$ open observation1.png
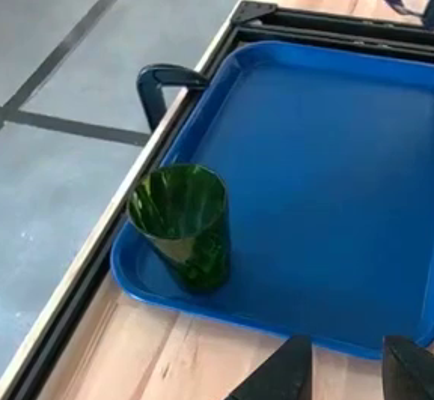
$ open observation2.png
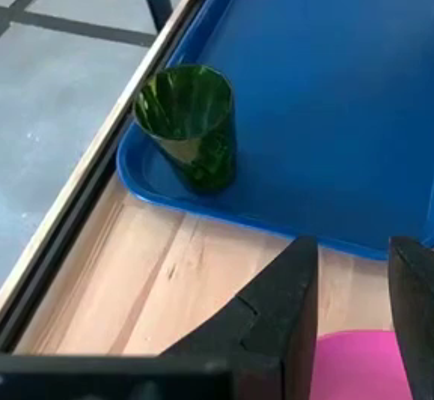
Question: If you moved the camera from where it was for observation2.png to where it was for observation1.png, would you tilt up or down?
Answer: up

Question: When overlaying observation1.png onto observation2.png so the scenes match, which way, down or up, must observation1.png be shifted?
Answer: up

